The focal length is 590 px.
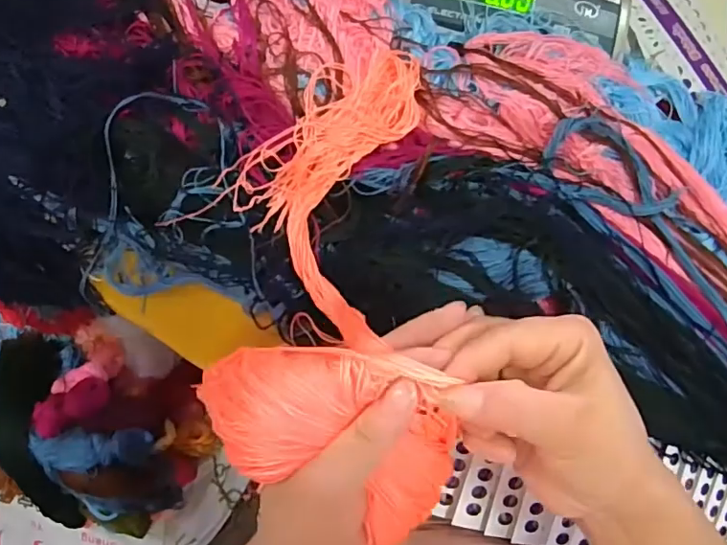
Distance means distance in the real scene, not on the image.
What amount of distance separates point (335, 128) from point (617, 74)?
8.75 inches

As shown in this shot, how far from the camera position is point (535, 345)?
8.59 inches

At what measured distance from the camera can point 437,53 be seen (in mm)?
401

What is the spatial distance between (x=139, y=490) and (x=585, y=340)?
2.716ft

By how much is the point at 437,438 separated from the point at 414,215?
190 millimetres

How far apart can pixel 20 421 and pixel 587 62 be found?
0.876 metres

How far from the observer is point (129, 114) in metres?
0.375

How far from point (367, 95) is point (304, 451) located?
25.6 cm

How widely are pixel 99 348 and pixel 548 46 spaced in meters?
0.873

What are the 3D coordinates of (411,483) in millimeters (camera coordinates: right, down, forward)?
(21, 87, 233)

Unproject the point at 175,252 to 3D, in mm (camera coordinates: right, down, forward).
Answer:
(-136, -15, 414)

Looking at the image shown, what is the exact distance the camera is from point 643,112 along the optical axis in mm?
411

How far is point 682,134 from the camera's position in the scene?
16.28 inches

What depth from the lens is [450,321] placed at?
0.784 ft

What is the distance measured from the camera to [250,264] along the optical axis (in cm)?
41.4

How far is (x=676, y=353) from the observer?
368mm

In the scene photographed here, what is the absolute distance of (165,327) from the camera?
43.6 centimetres

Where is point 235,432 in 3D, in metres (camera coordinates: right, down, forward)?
(-0.051, 0.064, 0.228)
